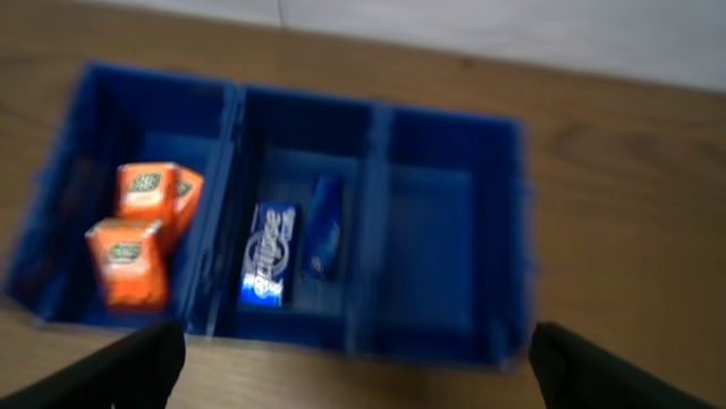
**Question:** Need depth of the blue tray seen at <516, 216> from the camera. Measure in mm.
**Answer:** roughly 240 mm

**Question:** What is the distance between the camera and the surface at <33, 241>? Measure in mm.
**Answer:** roughly 209 mm

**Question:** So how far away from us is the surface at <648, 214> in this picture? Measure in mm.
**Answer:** roughly 345 mm

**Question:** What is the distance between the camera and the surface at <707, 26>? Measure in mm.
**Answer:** roughly 316 mm

